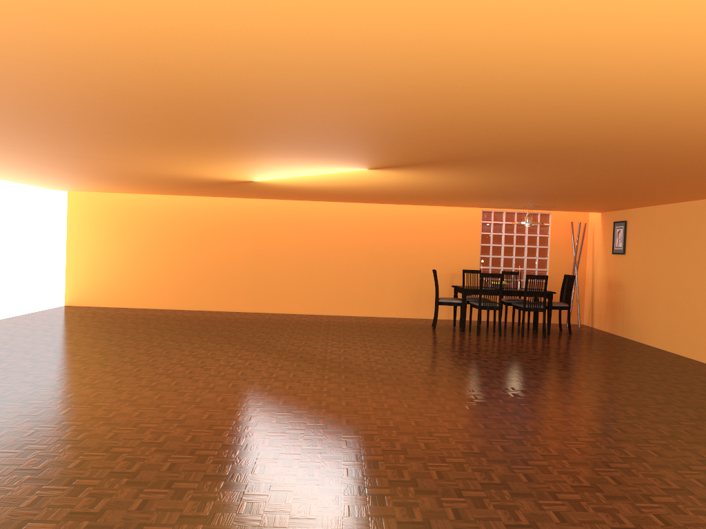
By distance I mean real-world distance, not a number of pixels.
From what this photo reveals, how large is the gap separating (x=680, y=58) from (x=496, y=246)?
758cm

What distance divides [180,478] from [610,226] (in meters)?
7.58

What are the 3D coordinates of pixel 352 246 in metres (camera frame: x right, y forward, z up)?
(-0.01, 9.39, 0.27)

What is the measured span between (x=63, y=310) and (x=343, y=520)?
24.8 ft

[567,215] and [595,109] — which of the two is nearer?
[595,109]

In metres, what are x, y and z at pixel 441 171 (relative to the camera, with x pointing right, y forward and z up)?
(0.73, 5.02, 0.77)

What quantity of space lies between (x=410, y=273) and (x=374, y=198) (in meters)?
1.79

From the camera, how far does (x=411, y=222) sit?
940 cm

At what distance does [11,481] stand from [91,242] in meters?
7.24

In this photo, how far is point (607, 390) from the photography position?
488 centimetres

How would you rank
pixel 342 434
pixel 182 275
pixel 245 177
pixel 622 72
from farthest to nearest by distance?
pixel 182 275 > pixel 245 177 > pixel 342 434 > pixel 622 72

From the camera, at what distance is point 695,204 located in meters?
6.64

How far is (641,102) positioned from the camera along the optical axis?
2.57 metres

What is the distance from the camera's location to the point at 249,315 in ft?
29.6

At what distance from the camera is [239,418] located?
12.1 ft

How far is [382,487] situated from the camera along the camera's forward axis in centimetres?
272

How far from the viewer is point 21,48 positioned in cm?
215

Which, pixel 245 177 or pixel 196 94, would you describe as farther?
pixel 245 177

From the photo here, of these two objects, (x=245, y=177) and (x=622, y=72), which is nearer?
(x=622, y=72)

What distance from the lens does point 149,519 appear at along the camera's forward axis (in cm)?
232

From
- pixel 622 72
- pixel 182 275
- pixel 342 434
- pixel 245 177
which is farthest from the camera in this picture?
pixel 182 275

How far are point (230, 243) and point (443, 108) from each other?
22.8 ft

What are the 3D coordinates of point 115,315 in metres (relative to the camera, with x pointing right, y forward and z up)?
(-3.24, 8.34, -0.70)
